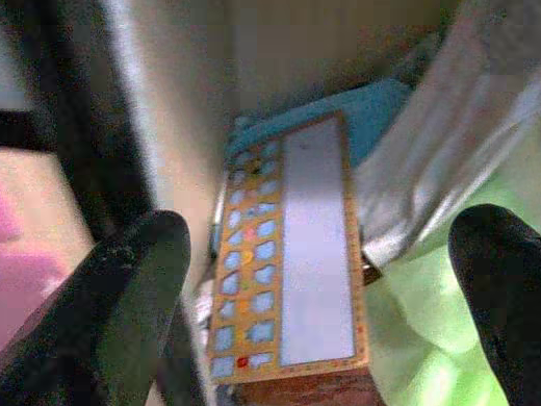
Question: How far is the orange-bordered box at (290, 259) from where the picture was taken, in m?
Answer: about 0.512 m

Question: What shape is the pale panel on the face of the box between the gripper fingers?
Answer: The pale panel is a long rectangle.

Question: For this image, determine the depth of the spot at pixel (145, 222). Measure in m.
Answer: about 0.092 m

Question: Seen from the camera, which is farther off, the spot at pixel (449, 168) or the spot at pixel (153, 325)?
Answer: the spot at pixel (449, 168)

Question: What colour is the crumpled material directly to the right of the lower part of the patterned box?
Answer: Light green

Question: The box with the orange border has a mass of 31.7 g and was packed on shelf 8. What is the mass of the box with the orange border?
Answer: The box with the orange border has a mass of 31.7 g.

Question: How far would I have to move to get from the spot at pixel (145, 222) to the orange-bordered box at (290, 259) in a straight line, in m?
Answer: about 0.429 m

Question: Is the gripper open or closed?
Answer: Open

